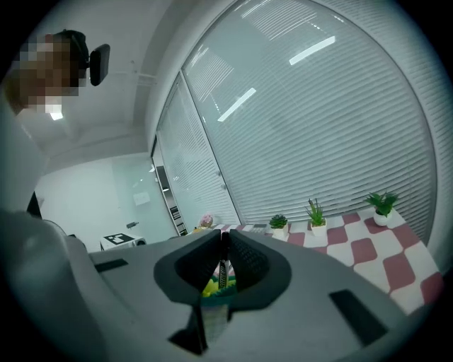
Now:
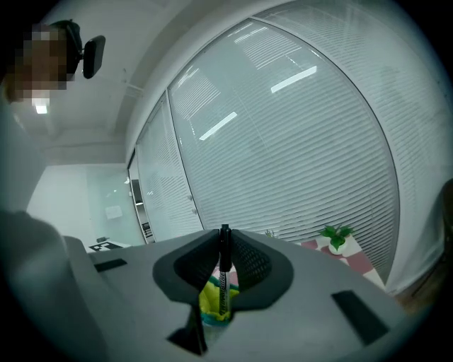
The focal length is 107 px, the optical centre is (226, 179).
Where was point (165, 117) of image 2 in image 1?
[183, 98]
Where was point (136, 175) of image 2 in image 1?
[160, 162]
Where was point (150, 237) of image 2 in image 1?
[178, 219]
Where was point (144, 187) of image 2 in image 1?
[170, 173]
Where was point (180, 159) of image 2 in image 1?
[205, 134]
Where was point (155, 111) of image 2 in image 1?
[172, 94]
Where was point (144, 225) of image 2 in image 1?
[171, 209]
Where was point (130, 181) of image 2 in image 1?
[155, 168]
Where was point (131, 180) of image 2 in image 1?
[156, 167]
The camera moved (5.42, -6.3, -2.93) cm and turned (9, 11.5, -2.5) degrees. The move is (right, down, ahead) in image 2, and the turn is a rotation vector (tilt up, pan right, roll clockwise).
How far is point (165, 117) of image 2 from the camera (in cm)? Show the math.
Match in image 1: (183, 98)
Lens distortion: too large to triangulate
Depth by eye ≈ 88.4 cm
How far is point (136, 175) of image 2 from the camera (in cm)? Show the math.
Match in image 1: (160, 162)
Lens distortion: too large to triangulate
Depth by eye ≈ 200.9 cm
